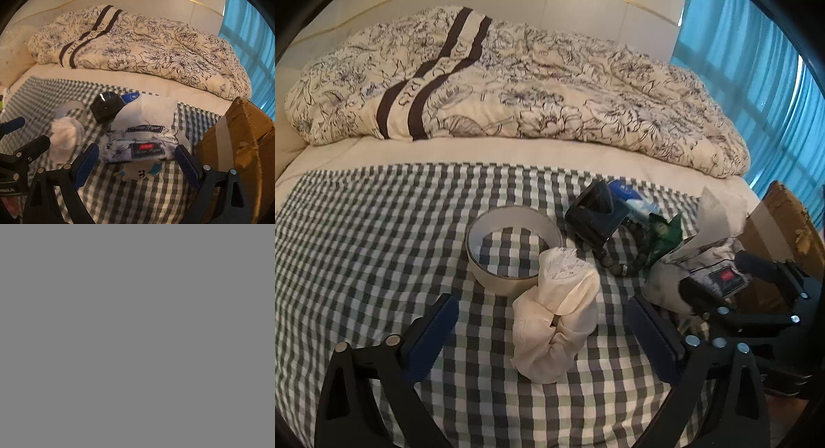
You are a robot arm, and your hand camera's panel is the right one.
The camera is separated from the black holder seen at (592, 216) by 19.4 cm.
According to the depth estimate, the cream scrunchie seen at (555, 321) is 13.1 cm from the camera.
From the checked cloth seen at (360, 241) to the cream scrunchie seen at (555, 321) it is 22.1 cm.
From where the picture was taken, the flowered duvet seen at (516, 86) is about 35.3 cm away.
